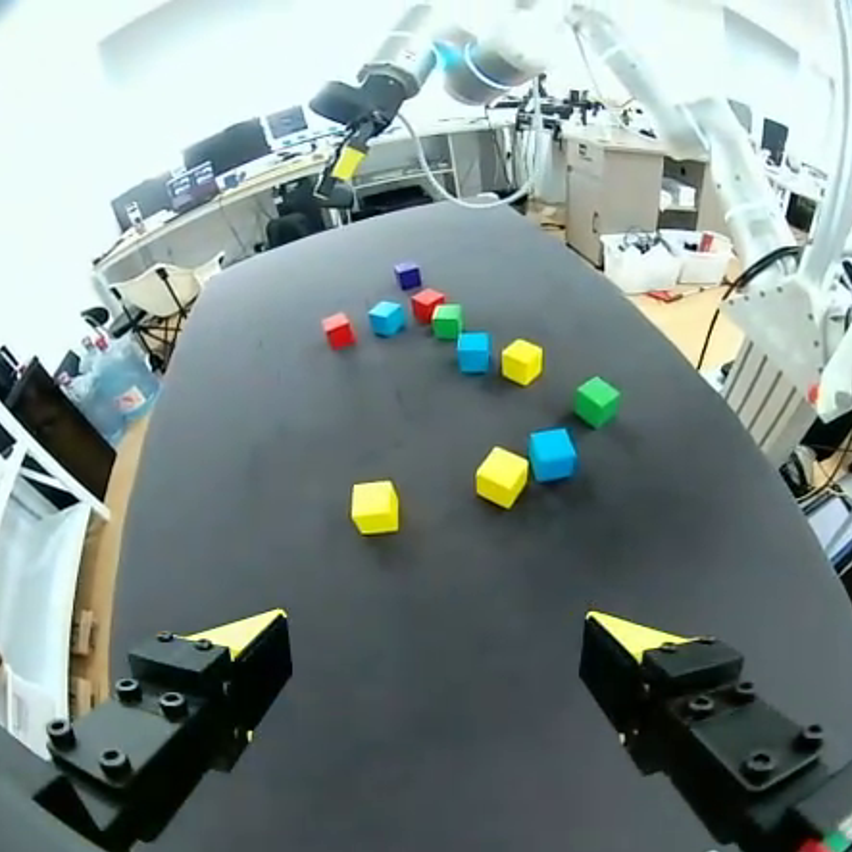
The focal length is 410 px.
Tell me if the blue cube at (551,451) would slide into a 6 centimetres opening without touching the sides.
Yes.
